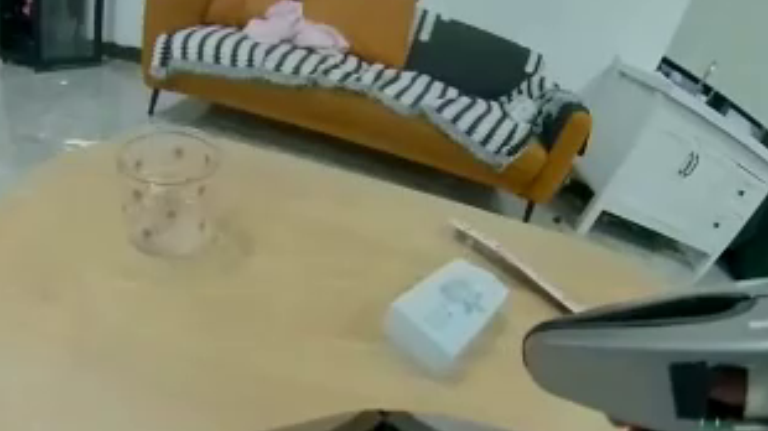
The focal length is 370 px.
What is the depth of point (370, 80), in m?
1.240
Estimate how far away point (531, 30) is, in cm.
160.8
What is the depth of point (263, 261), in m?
0.346
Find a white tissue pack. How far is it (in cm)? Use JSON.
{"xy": [444, 310], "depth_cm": 31.3}
